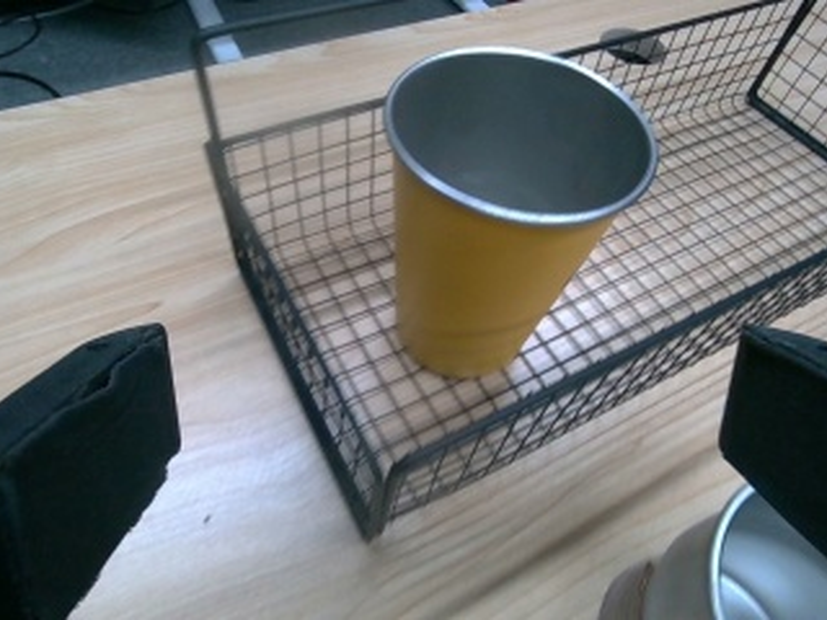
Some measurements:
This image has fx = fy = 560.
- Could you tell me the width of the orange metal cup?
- 7.0 centimeters
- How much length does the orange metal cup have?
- 10.0 centimeters
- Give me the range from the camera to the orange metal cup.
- 15.0 centimeters
